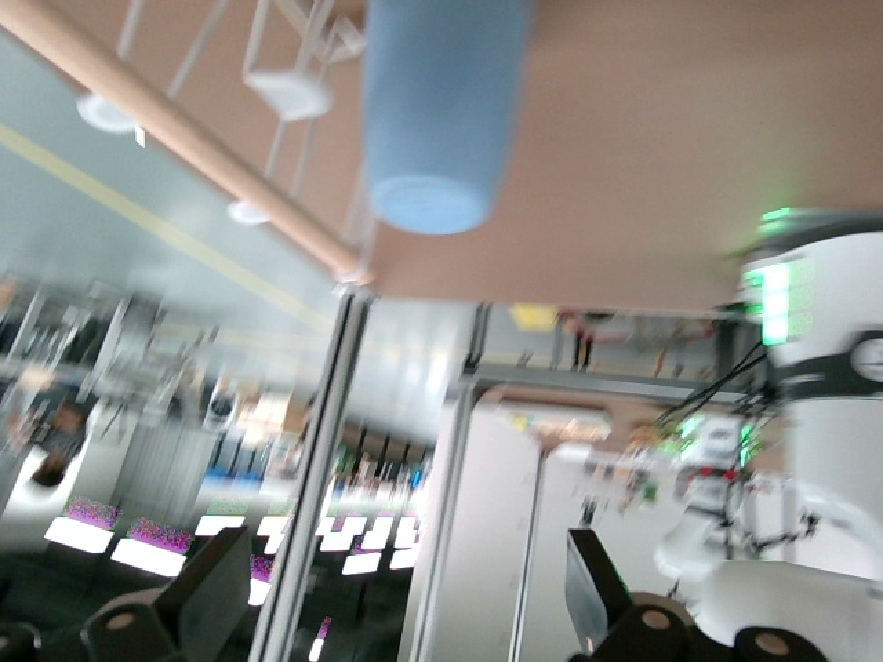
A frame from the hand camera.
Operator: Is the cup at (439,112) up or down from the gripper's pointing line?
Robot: up
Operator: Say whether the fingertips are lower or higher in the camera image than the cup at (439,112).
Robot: lower
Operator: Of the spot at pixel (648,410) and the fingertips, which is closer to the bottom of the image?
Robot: the fingertips
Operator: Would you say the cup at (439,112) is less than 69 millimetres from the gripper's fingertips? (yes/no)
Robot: no
